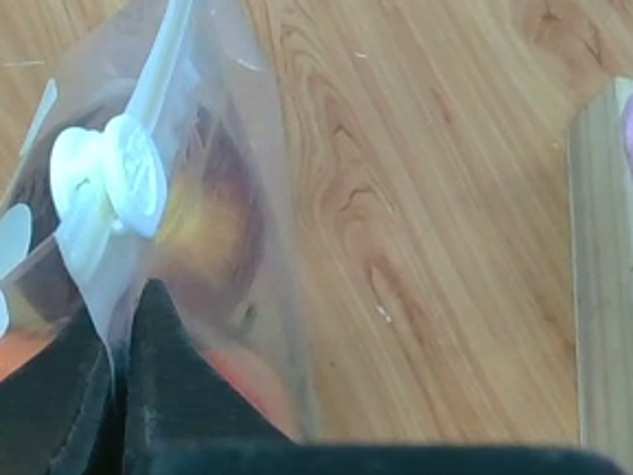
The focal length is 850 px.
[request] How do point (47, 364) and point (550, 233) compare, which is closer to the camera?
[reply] point (47, 364)
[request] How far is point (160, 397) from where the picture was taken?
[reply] roughly 9.1 centimeters
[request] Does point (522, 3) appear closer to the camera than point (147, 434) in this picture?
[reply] no
